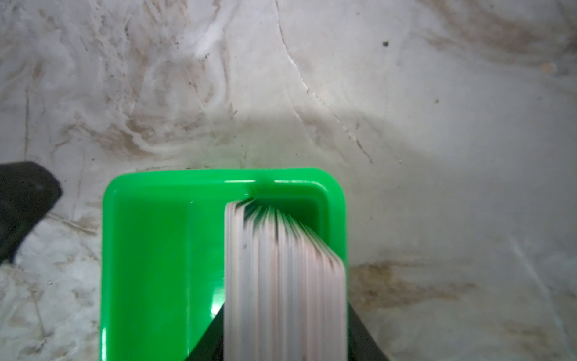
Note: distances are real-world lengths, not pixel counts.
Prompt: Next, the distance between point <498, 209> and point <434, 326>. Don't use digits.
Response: two inches

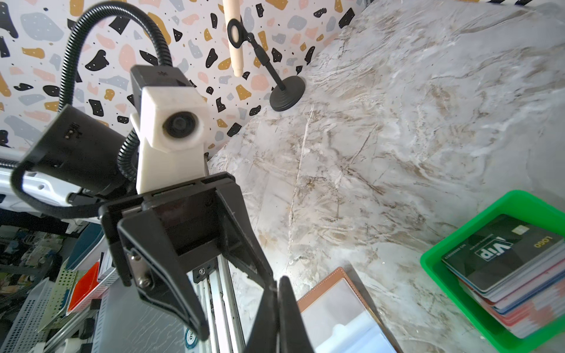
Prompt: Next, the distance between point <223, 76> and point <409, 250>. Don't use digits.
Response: twenty-four inches

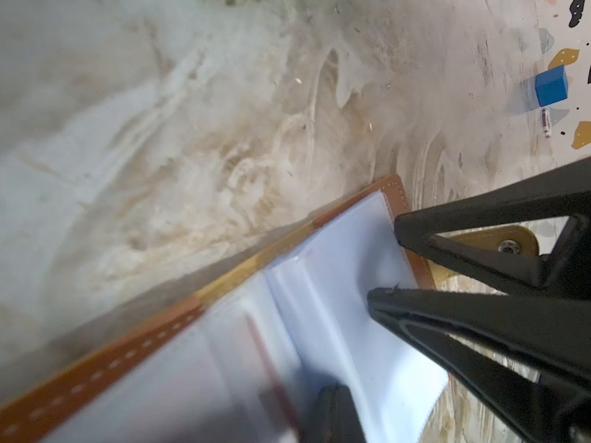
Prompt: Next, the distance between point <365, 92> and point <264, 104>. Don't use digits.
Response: two inches

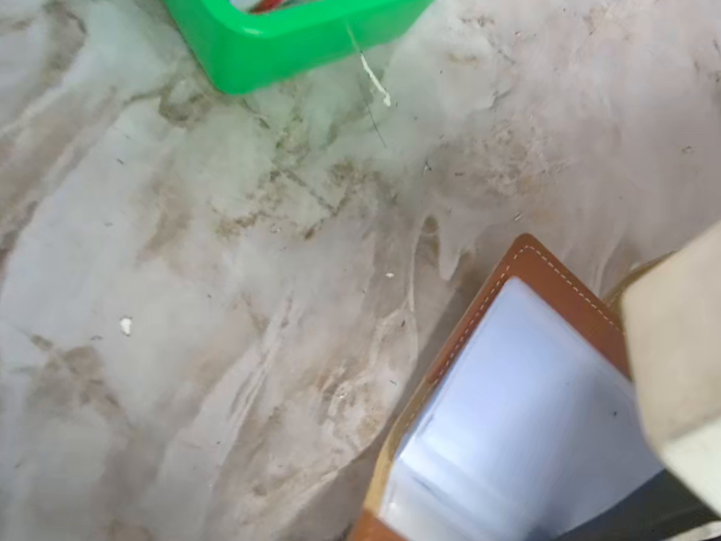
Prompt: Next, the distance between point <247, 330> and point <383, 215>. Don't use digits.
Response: two inches

